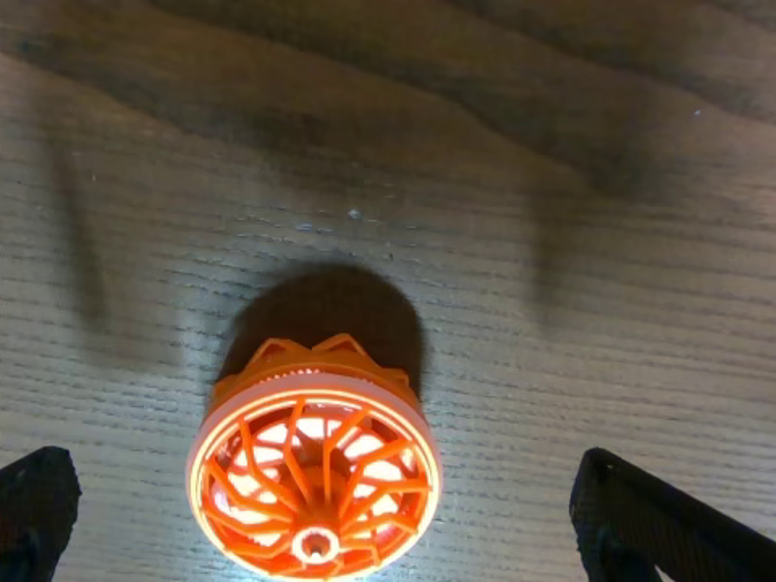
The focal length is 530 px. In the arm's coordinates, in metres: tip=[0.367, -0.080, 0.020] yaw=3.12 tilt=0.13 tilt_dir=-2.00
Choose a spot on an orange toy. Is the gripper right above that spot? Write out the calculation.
Orange toy: pixel (314, 468)
Where the gripper would land: (309, 453)
Offset right in the picture ≈ 0.001 m
Offset up in the picture ≈ -0.004 m
Picture right, in the arm's axes = (cos(yaw), sin(yaw)) = (cos(3.12), sin(3.12)) = (-1.000, 0.022)
Picture up, in the arm's axes = (-sin(yaw), cos(yaw)) = (-0.022, -1.000)
Move = offset right * picture right + offset up * picture up = 0.001 * (-1.000, 0.022) + (-0.004) * (-0.022, -1.000) = (-0.001, 0.004) m
New position = tip + move = (0.367, -0.080) + (-0.001, 0.004) = (0.366, -0.076) m
Distance to move = sqrt((-0.001)^2 + 0.004^2) = 0.004 m
Lined up (within 0.02 m)? 0.004 < 0.02, so yes
